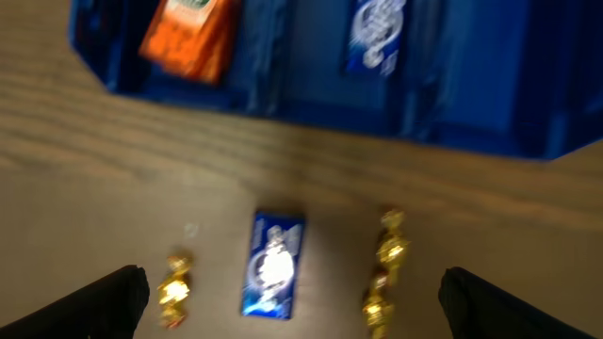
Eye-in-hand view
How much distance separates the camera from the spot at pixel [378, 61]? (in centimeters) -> The spot at pixel [378, 61] sits about 21.7 cm away.
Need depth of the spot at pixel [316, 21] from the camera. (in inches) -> Roughly 9.5 in.
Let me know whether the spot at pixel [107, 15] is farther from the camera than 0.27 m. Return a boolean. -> False
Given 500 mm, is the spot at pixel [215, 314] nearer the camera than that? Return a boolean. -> True
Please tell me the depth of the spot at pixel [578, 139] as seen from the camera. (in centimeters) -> It's about 18.8 cm away.
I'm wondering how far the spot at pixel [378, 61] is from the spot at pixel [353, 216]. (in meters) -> 0.118 m
